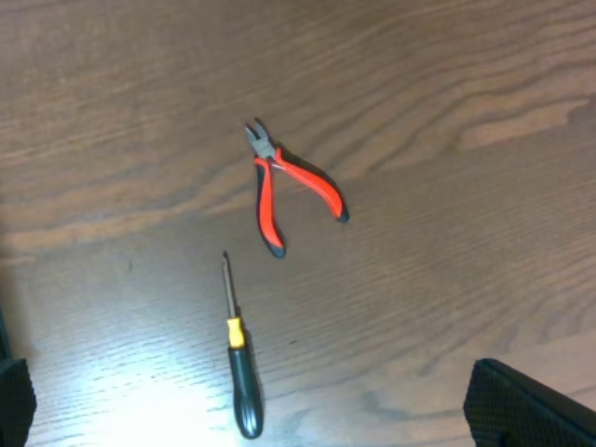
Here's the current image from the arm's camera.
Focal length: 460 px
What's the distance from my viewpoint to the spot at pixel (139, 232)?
approx. 36.1 centimeters
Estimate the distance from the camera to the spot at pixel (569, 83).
approx. 41.5 centimeters
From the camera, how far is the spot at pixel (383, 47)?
approx. 38.9 centimeters
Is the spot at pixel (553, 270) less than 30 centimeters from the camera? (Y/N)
N
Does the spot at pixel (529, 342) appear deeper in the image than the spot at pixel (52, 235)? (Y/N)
Y
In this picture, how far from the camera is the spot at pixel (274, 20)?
approx. 37.4 centimeters
